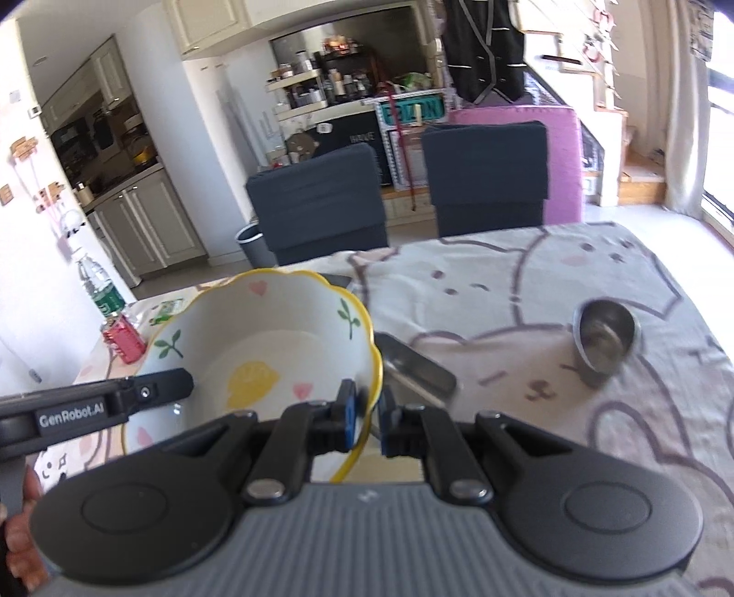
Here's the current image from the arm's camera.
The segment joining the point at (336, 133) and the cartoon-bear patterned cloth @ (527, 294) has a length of 1.78 meters.
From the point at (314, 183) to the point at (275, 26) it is 1.45 meters.
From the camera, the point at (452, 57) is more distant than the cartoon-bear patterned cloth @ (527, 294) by 0.92 meters.
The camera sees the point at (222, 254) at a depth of 2.34 meters.
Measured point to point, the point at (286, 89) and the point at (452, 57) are 1.00 meters apart.
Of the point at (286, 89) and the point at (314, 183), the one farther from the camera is the point at (286, 89).
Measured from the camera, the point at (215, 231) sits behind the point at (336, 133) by 0.38 meters.
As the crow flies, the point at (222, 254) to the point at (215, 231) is 0.20 meters.
